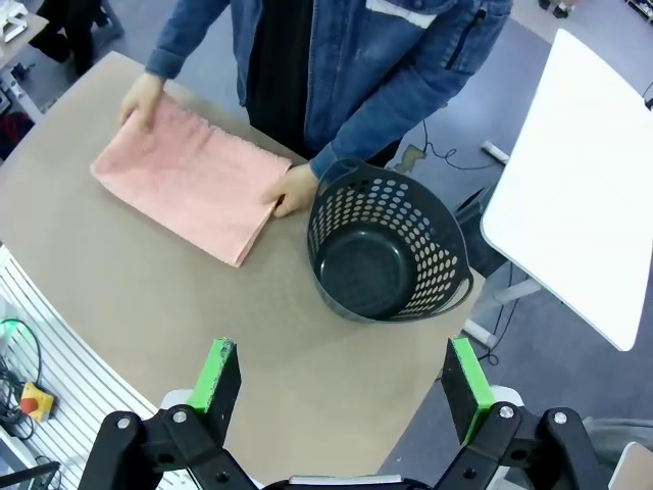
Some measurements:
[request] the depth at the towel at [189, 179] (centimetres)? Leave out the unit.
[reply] 73.3
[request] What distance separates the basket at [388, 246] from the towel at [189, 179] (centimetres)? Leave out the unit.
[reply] 44.0
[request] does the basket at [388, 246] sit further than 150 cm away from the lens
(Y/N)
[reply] N.
